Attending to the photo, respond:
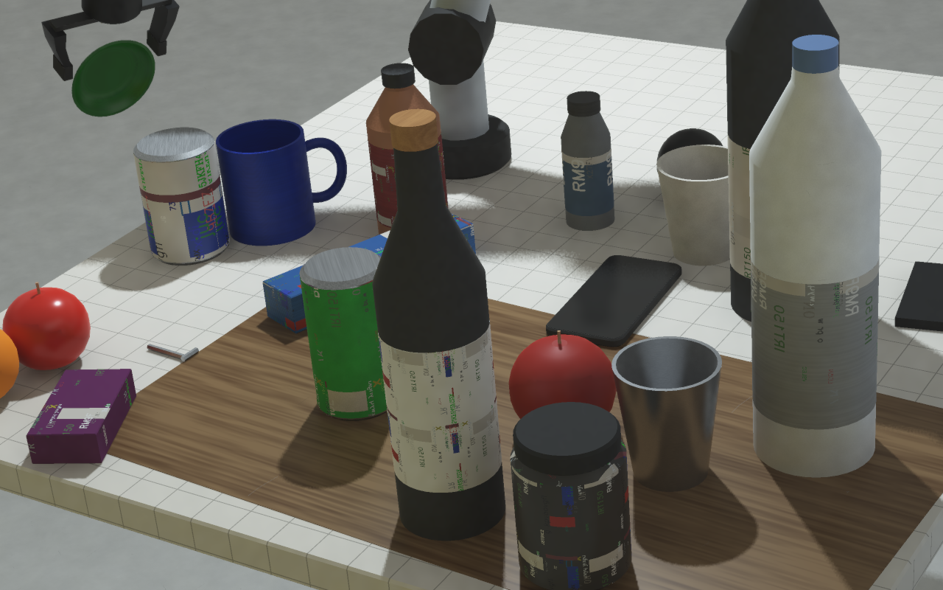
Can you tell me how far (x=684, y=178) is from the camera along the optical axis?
167.0 centimetres

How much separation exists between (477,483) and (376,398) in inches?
7.23

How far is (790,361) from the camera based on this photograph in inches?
51.23

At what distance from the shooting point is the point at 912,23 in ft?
14.416

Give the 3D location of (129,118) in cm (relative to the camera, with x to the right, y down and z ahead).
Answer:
(-77.6, -40.0, 426.0)

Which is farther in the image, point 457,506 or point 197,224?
point 197,224

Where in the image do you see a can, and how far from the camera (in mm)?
(182, 195), 1695 mm

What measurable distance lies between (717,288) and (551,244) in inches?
6.95

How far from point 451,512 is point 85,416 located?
327 millimetres

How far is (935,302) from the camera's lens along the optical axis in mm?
1536

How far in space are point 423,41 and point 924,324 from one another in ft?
1.856

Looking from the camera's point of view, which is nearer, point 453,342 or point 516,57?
point 453,342

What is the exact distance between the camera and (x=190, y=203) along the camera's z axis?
1.701 meters

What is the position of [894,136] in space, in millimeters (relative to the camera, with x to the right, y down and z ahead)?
(419, -157, 1862)

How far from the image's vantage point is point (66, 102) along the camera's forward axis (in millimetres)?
4385

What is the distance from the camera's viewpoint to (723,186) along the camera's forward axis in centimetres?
160.2

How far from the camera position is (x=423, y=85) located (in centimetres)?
209.1

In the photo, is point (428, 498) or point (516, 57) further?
point (516, 57)

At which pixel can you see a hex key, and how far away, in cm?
(173,353), 157.2 cm
